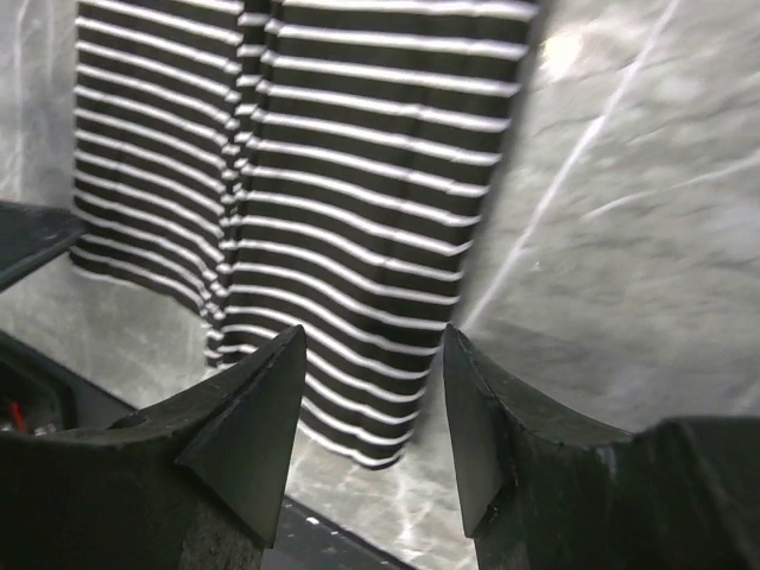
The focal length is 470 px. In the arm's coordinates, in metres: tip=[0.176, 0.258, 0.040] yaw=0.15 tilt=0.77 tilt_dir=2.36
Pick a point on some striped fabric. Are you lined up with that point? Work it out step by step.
Striped fabric: at (289, 157)
Going straight down, the gripper lands at: (395, 325)
Offset right in the picture ≈ -0.044 m
Offset up in the picture ≈ 0.055 m
Picture right, in the arm's axes = (cos(yaw), sin(yaw)) = (cos(0.15), sin(0.15)) = (0.989, 0.149)
Picture up, in the arm's axes = (-sin(yaw), cos(yaw)) = (-0.149, 0.989)
Move = offset right × picture right + offset up × picture up = -0.044 × (0.989, 0.149) + 0.055 × (-0.149, 0.989) = (-0.052, 0.048) m
Goal = tip + move = (0.176, 0.258) + (-0.052, 0.048) = (0.124, 0.306) m
Distance to move = √((-0.052)² + 0.048²) = 0.071 m
Lined up (within 0.02 m)? 0.071 ≥ 0.02, so no
